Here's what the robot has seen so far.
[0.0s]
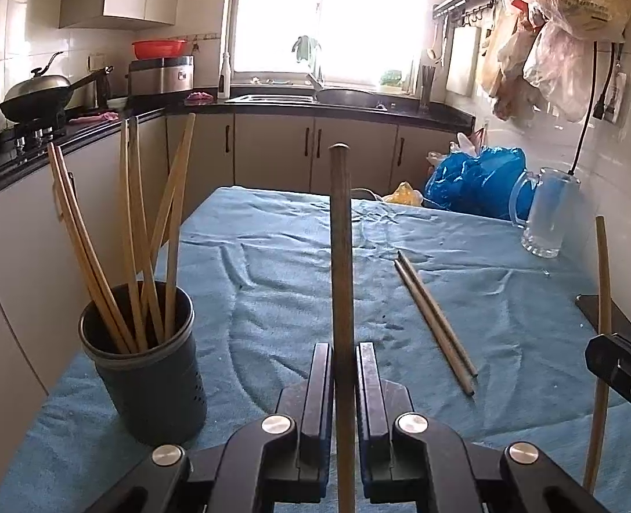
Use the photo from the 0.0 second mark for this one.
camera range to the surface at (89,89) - 143.6 centimetres
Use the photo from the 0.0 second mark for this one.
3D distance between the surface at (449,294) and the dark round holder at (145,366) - 36.9 centimetres
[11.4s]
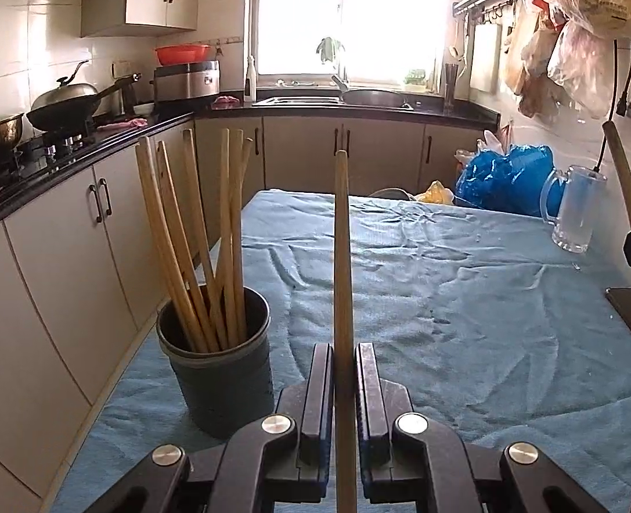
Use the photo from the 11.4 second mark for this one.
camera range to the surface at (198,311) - 25.6 centimetres
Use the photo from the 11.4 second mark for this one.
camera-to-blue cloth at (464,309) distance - 40.5 centimetres
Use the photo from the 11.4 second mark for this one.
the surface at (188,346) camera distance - 25.1 centimetres
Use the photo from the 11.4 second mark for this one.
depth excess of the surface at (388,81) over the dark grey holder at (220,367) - 172.9 centimetres
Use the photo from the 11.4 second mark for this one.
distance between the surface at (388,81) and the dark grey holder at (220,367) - 212.1 centimetres
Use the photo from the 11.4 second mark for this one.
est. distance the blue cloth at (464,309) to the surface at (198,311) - 30.8 centimetres
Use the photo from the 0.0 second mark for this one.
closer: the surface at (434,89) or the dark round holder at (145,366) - the dark round holder at (145,366)
